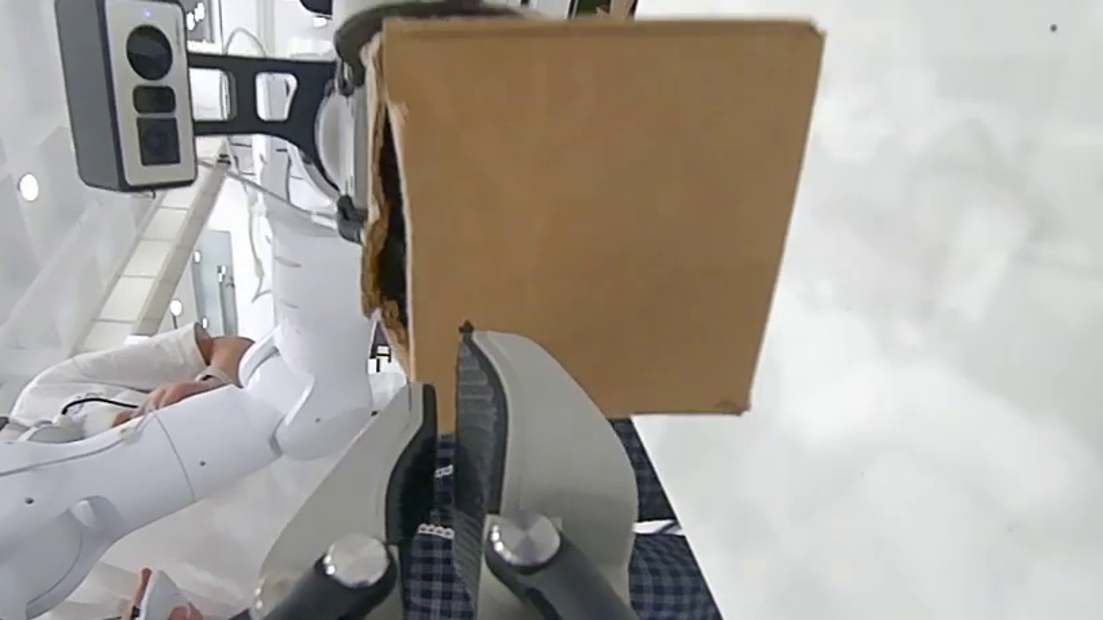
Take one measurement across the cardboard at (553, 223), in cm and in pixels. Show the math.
Real size ≈ 8.6 cm
Endpoints: (373, 221), (787, 226)
Size in pixels = √((787 − 373)² + (226 − 221)²) = 414 px
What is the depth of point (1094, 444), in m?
0.194
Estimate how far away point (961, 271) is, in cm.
24.5
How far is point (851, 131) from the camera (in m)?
0.303
